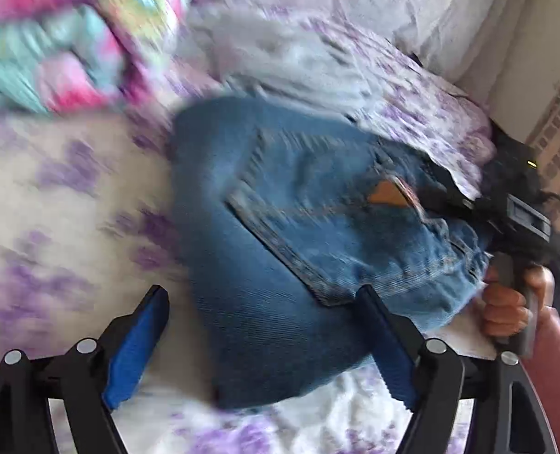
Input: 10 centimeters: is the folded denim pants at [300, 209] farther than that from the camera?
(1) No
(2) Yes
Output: 2
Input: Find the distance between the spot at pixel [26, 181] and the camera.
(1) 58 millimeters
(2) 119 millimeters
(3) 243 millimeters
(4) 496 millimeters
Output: 2
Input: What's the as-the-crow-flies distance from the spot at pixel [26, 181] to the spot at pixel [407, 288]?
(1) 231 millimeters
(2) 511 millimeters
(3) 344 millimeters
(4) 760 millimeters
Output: 1
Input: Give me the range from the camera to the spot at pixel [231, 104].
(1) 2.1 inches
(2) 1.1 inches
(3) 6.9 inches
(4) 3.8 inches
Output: 3
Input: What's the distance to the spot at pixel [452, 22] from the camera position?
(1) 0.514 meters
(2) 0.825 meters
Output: 1
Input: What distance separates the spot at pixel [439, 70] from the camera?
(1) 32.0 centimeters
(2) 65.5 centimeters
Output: 2
